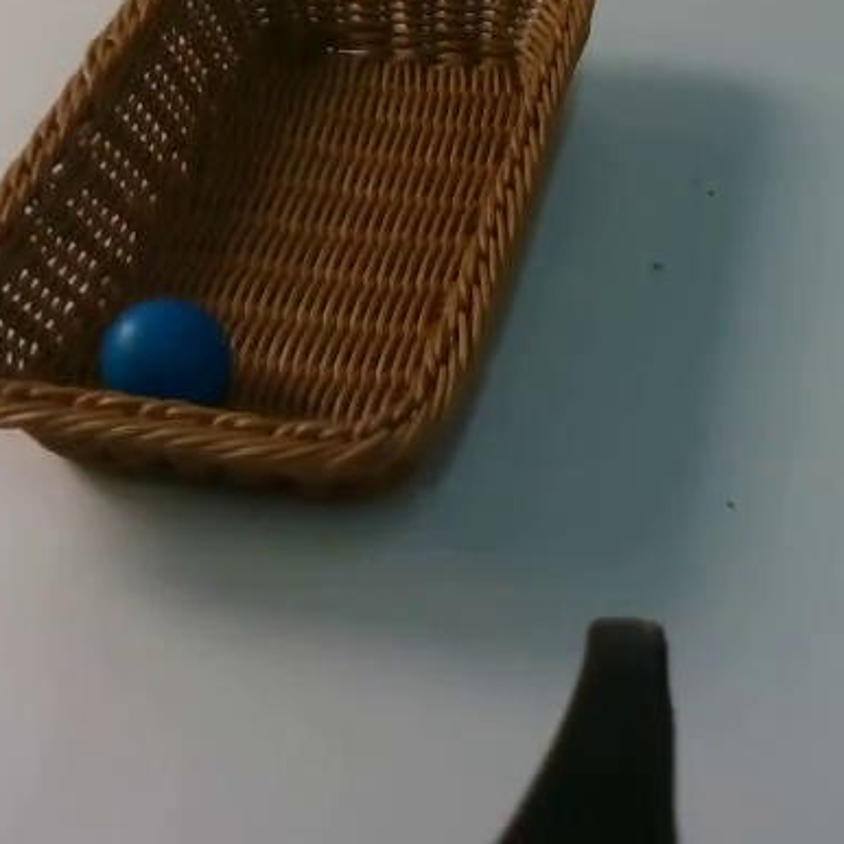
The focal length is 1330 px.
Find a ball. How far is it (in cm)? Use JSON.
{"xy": [165, 353], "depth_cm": 47.3}
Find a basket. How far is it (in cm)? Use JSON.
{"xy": [525, 167], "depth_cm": 50.0}
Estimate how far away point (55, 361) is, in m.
0.50
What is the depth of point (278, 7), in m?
0.63
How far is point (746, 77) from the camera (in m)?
0.62
